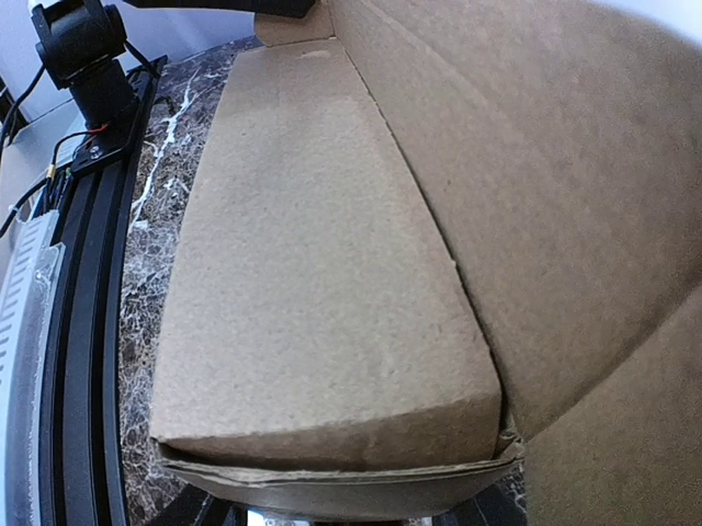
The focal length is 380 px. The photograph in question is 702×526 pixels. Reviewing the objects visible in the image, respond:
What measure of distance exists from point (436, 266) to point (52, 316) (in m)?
0.239

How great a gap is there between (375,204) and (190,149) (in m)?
0.258

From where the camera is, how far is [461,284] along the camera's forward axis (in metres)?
0.063

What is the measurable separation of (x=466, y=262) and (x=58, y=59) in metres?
0.383

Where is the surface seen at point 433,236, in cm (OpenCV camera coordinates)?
(1.8, -0.5, 7.0)

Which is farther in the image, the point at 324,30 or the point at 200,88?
the point at 200,88

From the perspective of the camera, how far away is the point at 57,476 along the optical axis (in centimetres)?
13.1

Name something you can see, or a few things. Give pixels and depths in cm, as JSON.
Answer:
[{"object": "paper box", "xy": [319, 275], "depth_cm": 6.5}, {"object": "rail", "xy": [82, 330], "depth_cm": 18.3}]

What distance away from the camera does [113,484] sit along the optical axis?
0.422ft

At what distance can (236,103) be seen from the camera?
0.380 ft

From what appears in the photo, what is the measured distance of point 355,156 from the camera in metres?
0.089

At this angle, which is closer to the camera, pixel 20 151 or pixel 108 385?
pixel 108 385

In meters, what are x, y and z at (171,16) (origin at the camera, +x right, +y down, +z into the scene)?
(-0.255, -0.372, 0.442)

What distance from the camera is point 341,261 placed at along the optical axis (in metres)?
0.067

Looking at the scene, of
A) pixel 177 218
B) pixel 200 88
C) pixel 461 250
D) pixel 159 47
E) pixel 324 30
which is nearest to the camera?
pixel 461 250

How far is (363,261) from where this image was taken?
0.219 feet

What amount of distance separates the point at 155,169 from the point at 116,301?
0.424ft

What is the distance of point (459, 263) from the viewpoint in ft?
0.216
